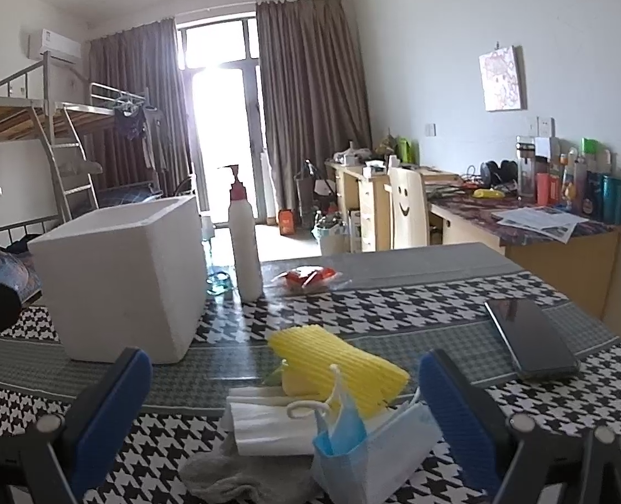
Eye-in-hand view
The camera is separated from the grey sock at (248, 480) by 0.6 ft.
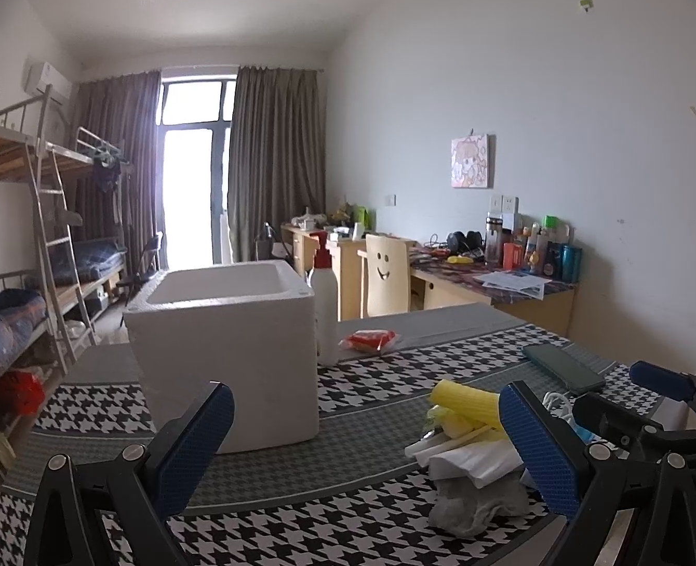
The camera is separated from the tall white foam box at (228, 350) by 0.8 ft.
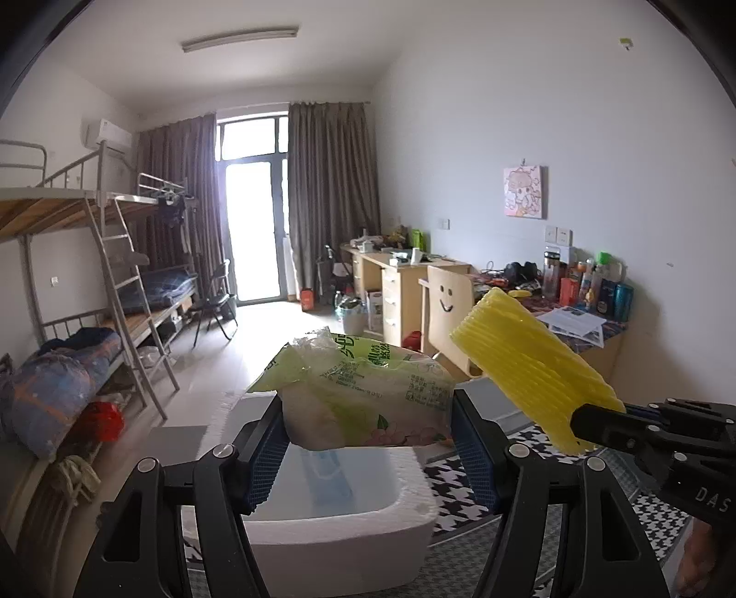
The camera is separated from the point at (183, 152) by 8.3 ft.
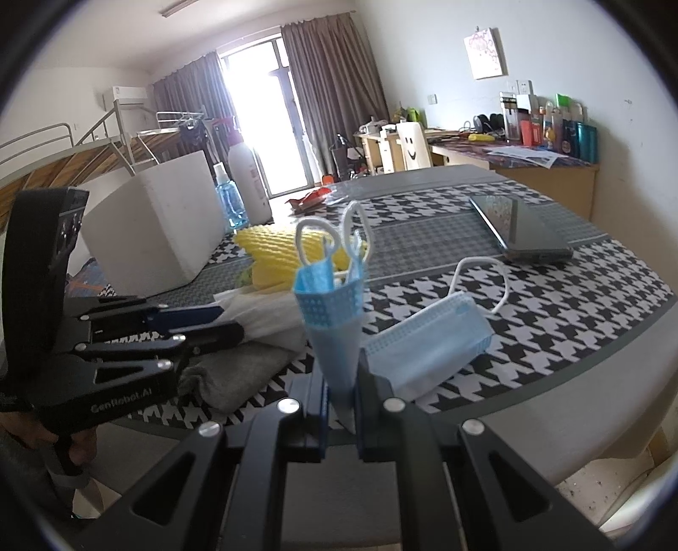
The camera is separated from the folded blue mask at (335, 314) by 0.2 ft.
